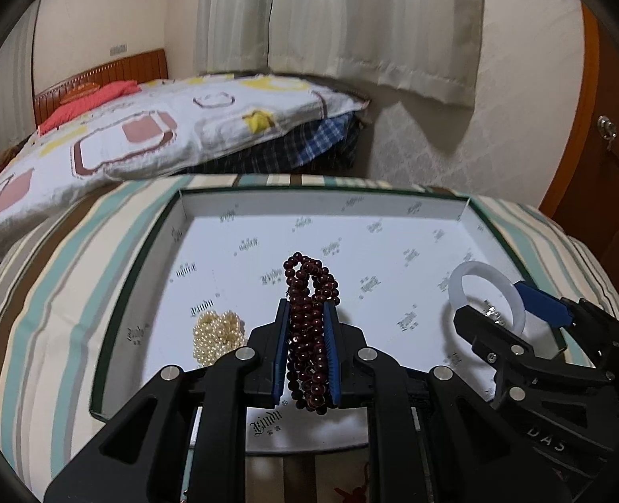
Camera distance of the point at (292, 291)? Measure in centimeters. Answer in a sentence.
In camera coordinates, the point at (292, 291) has a depth of 12.3 cm.

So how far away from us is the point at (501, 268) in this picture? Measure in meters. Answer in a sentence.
The distance between the lens and the point at (501, 268) is 0.201 m.

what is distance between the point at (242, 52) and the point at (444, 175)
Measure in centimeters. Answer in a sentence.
The point at (242, 52) and the point at (444, 175) are 103.7 cm apart.

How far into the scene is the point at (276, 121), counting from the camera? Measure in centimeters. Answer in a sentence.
The point at (276, 121) appears at a camera distance of 57.4 cm.

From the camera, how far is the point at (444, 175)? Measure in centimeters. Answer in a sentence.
From the viewpoint of this photo, the point at (444, 175) is 74.8 cm away.

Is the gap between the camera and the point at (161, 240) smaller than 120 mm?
No.

